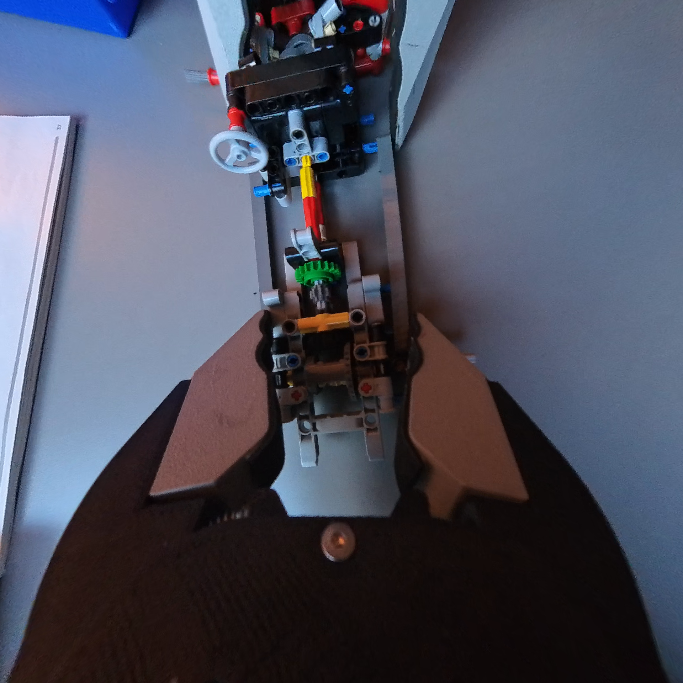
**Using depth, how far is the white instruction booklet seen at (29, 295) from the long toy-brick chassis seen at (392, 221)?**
21.5 cm

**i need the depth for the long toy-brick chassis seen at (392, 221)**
15.4 cm

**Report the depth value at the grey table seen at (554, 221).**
15.3 cm

